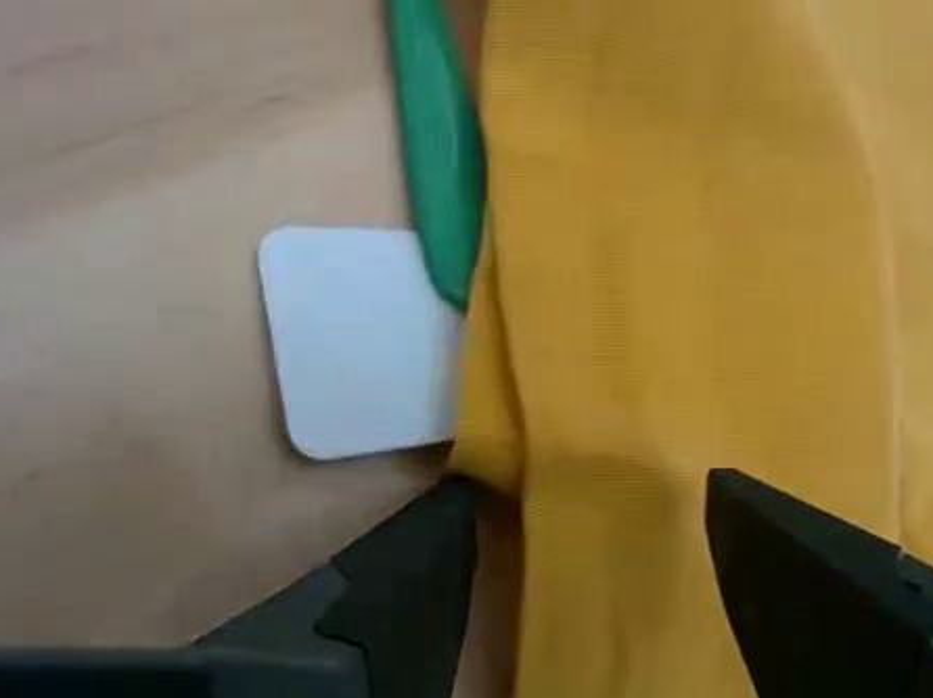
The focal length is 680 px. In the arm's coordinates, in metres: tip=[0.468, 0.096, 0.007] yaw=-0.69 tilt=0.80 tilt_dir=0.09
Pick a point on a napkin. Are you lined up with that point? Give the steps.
Napkin: pixel (756, 272)
Going straight down, the gripper lands at: (592, 500)
Offset right in the image ≈ 0.041 m
Offset up in the image ≈ 0.046 m
Image right, in the arm's axes = (cos(yaw), sin(yaw)) = (cos(-0.69), sin(-0.69)) = (0.771, -0.637)
Image up, in the arm's axes = (-sin(yaw), cos(yaw)) = (0.637, 0.771)
Move = offset right * image right + offset up * image up = 0.041 * (0.771, -0.637) + 0.046 * (0.637, 0.771) = (0.061, 0.009) m
New position = tip + move = (0.468, 0.096) + (0.061, 0.009) = (0.529, 0.105) m
Distance to move = sqrt(0.061^2 + 0.009^2) = 0.062 m
Lined up (within 0.02 m)? 0.062 >= 0.02, so no
